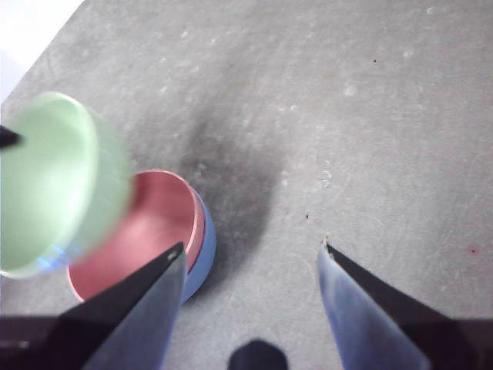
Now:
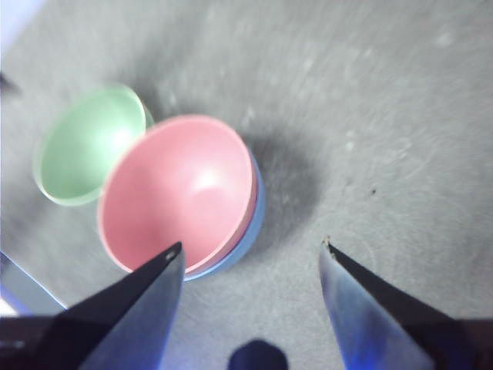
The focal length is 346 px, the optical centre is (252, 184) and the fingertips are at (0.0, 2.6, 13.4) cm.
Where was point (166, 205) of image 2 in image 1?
[127, 255]
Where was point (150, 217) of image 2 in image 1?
[113, 268]
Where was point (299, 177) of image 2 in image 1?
[246, 214]
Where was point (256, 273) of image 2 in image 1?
[215, 304]
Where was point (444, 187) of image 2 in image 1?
[360, 205]
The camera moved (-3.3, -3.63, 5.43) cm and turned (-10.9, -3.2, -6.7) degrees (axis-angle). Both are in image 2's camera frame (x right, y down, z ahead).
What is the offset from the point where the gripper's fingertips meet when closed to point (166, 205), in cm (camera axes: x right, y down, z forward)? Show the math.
In image 1: (127, 255)
Lens distortion: small
Corrected for the turn = (127, 255) rotated by (10.9, 3.2, 6.7) degrees = (147, 174)
Disparity in y = 174 - 205 = -31 px
Pixels from centre = 174 - 184 = -10 px
Depth = (focal length * move down - pixels from centre * move ahead) / disparity = (346 * (-3.63) - (-10) * 5.43) / (-31) = (-1255.98 - (-54.3)) / (-31) = -1201.68 / (-31) = 38.8 cm
Right of the camera = (x - centre x) * depth / focal length = (166 - 252) * 38.8 / 346 = -9.6 cm
Down from the camera = (y - centre y) * depth / focal length = (205 - 184) * 38.8 / 346 = 2.4 cm
Offset = (right, down, depth) - fingertips = (-9.6, 2.4, 38.8) - (0.0, 2.6, 13.4) = (-9.6, -0.2, 25.4) cm
Between the fingers? no
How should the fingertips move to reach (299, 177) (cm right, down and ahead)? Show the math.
In image 1: (246, 214)
Lens distortion: small
Corrected for the turn = (246, 214) rotated by (10.9, 3.2, 6.7) degrees = (266, 148)
Disparity in x = 266 - 299 = -33 px
Pixels from centre = 266 - 252 = 14 px
Depth = (focal length * move right - pixels from centre * move ahead) / disparity = (346 * (-3.3) - 14 * 5.43) / (-33) = (-1141.8 - 76.02) / (-33) = -1217.82 / (-33) = 36.9 cm
Right of the camera = (x - centre x) * depth / focal length = (299 - 252) * 36.9 / 346 = 5.0 cm
Down from the camera = (y - centre y) * depth / focal length = (177 - 184) * 36.9 / 346 = -0.7 cm
Offset = (right, down, depth) - fingertips = (5.0, -0.7, 36.9) - (0.0, 2.6, 13.4) = (5.0, -3.3, 23.5) cm
Between the fingers? no
